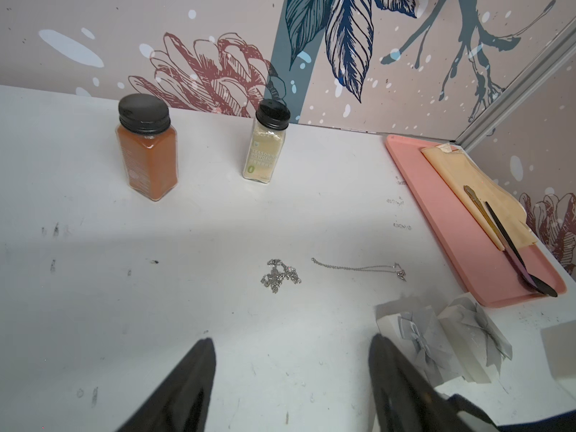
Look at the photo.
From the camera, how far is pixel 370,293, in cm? 32.7
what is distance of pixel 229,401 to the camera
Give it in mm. 218
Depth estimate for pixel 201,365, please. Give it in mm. 83
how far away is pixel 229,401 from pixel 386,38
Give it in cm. 57.5
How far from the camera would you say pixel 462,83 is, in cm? 58.5
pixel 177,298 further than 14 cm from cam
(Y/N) Y
